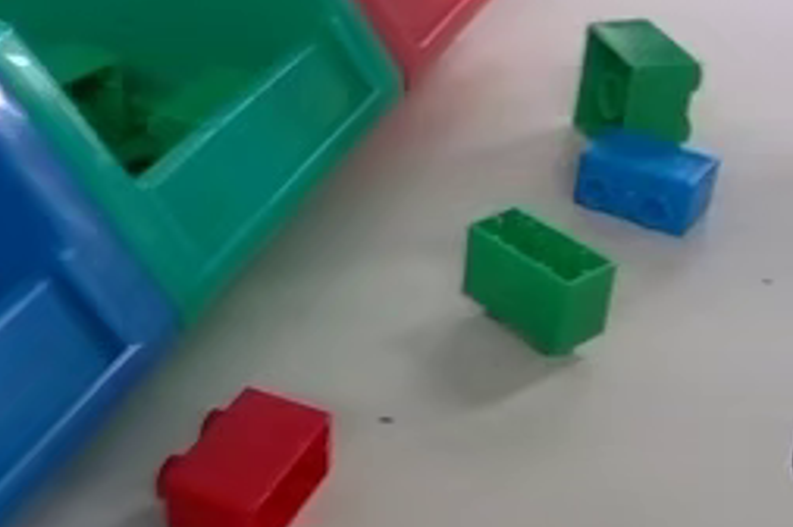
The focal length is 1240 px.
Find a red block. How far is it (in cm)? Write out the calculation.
Pixel: (258, 462)
Edges: (202, 439), (298, 511)
Apparent size = √((298 − 202)² + (511 − 439)²) = 120 px
Physical size ≈ 2.3 cm
Depth = focal length × physical size ÷ apparent size = 1240 × 2.3 ÷ 120 = 23.8 cm
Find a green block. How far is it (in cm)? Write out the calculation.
Pixel: (537, 280)
Edges: (469, 245), (605, 322)
Apparent size = √((605 − 469)² + (322 − 245)²) = 156 px
Physical size ≈ 3.6 cm
Depth = focal length × physical size ÷ apparent size = 1240 × 3.6 ÷ 156 = 28.6 cm
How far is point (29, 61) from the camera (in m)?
0.23
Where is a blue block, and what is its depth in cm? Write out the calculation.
Pixel: (644, 180)
Edges: (579, 164), (710, 199)
Apparent size = √((710 − 579)² + (199 − 164)²) = 136 px
Physical size ≈ 3.5 cm
Depth = focal length × physical size ÷ apparent size = 1240 × 3.5 ÷ 136 = 31.9 cm
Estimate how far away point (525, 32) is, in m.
0.43
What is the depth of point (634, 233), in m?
0.33
